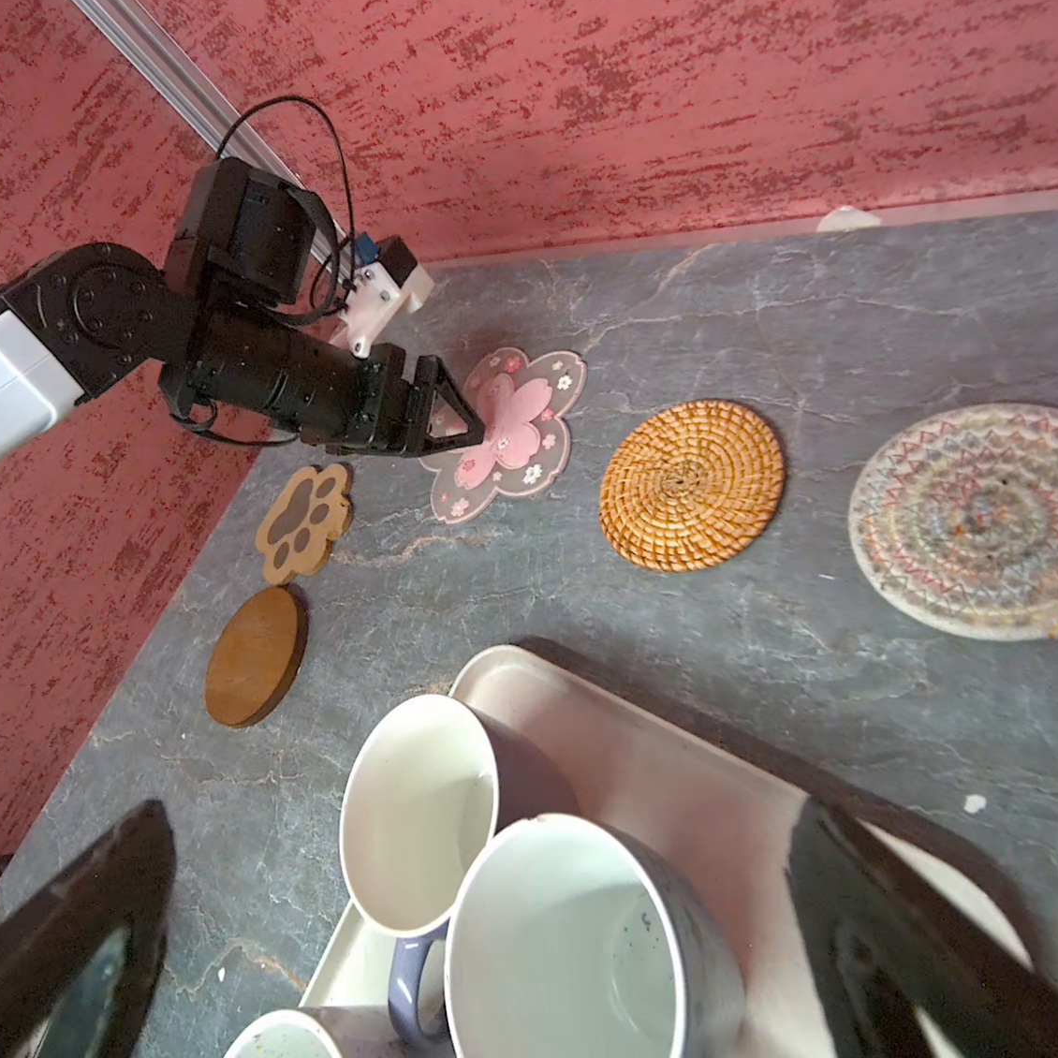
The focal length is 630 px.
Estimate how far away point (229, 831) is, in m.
0.455
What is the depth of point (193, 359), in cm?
35.8
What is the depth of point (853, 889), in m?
0.078
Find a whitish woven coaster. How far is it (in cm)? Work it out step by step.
Location: (1010, 509)
Opposite edges: (1012, 404), (1012, 639)
Size in the image = 639 - 404 = 235 px
Physical size ≈ 10.3 cm
Depth = focal length · physical size / size in the image = 630 · 10.3 / 235 = 27.6 cm
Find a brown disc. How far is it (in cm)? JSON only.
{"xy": [255, 657], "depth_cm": 51.8}
